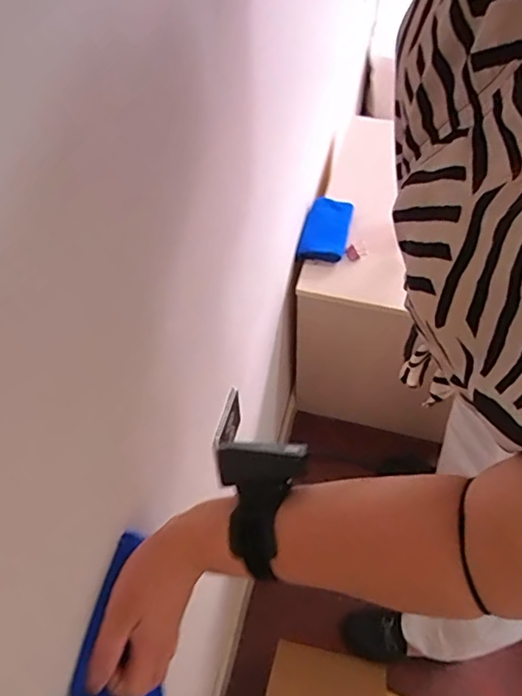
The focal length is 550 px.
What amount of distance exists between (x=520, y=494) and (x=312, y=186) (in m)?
1.65

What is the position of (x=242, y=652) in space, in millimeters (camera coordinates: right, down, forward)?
(-41, 667, 1205)

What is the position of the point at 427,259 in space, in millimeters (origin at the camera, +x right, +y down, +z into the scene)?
(90, -48, 300)

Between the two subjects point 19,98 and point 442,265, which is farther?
point 19,98

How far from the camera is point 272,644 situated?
123.0 cm

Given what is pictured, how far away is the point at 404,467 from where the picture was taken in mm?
1386

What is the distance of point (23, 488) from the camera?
46.7 cm

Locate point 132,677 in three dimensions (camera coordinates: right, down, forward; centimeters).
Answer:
(-10.0, 25.7, 42.9)

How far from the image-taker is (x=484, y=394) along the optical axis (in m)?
0.28

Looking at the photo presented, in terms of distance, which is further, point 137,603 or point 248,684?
point 248,684

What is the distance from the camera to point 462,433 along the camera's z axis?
105.4 centimetres

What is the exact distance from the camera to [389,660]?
115.6 centimetres

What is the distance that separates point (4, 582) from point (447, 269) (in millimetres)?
428

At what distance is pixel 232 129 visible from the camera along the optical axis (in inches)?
21.97

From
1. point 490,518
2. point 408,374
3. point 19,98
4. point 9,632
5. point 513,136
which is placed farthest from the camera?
point 408,374

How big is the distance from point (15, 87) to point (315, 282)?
740mm

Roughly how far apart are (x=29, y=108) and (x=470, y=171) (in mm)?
297

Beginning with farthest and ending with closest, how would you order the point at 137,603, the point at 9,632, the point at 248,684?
the point at 248,684 → the point at 9,632 → the point at 137,603

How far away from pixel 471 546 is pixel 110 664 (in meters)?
0.28

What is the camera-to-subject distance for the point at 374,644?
1.19 meters

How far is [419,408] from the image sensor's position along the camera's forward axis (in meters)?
1.31

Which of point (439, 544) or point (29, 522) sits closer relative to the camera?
point (439, 544)

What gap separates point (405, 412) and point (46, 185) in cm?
110.2
